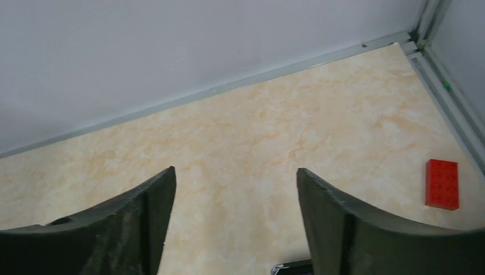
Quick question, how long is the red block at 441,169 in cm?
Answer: 6.5 cm
